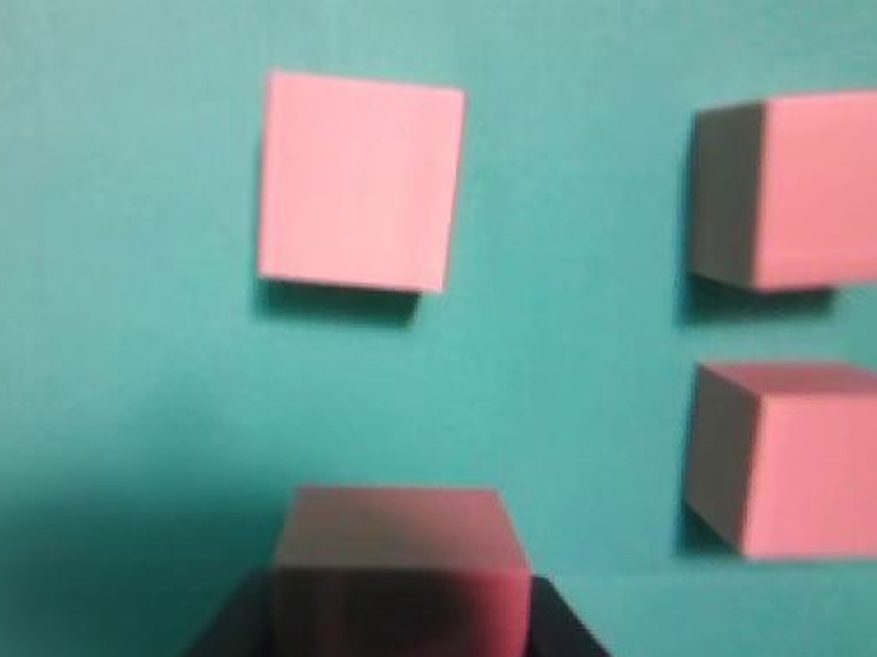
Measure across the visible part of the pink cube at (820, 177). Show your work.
Physical size ≈ 3.0 cm
Edges: (815, 96), (827, 285)
Apparent size = √((827 - 815)² + (285 - 96)²) = 189 px
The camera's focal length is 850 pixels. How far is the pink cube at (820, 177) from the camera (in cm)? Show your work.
Depth = focal length · physical size / apparent size = 850 · 3.0 / 189 = 13.5 cm
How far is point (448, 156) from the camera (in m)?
0.134
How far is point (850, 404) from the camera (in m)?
0.147
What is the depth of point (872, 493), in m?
0.152
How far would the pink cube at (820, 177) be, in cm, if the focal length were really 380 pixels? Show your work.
Depth = focal length · physical size / apparent size = 380 · 3.0 / 189 = 6.0 cm
